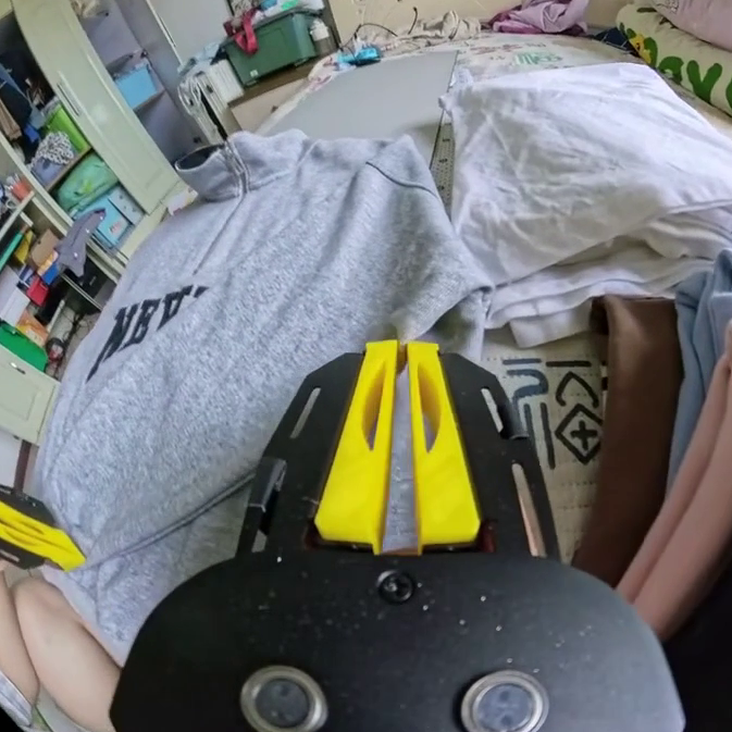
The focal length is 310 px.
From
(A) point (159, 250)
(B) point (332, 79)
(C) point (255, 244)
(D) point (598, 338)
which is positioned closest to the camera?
(D) point (598, 338)

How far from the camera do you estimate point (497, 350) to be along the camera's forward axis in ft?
0.680

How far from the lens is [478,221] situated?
197 mm

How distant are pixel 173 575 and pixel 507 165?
1.374ft

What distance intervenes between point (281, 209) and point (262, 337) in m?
0.216

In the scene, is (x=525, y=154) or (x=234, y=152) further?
(x=234, y=152)

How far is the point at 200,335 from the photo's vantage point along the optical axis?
0.295 m

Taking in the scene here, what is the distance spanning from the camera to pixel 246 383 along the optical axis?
0.806 ft

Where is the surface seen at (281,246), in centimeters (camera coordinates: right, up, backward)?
(-9.7, 13.1, -32.1)

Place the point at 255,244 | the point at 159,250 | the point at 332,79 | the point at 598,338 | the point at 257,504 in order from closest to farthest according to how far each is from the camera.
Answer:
1. the point at 257,504
2. the point at 598,338
3. the point at 255,244
4. the point at 159,250
5. the point at 332,79

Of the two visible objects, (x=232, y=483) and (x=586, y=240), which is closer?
(x=586, y=240)

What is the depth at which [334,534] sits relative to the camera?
0.061 m

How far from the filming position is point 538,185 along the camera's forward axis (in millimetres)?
166

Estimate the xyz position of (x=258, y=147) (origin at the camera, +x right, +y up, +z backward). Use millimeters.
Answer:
(-178, 336, -393)

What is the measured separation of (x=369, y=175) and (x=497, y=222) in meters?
0.222

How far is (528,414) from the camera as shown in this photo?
18.2 cm

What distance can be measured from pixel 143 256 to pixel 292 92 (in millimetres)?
1409

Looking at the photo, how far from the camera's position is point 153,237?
1.717 feet

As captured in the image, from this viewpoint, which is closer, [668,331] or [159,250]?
[668,331]

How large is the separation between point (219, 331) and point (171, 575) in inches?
8.85

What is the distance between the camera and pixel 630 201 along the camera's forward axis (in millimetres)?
122

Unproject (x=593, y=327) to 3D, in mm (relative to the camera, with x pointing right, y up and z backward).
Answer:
(158, 25, -175)

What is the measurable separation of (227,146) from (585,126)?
1.547 feet
